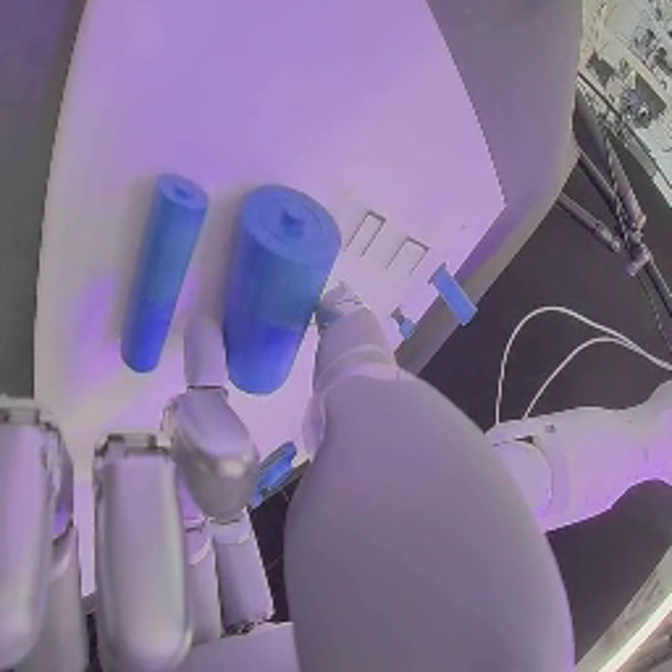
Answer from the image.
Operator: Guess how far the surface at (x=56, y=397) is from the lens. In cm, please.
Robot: ~9.6cm
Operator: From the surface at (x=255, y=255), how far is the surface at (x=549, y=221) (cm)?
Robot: ~79.2cm
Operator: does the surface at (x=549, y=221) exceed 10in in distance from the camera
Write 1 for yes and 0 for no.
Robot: 1
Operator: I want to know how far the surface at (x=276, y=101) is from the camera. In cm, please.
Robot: ~9.8cm
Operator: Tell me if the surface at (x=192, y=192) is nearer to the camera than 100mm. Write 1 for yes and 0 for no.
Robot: 1
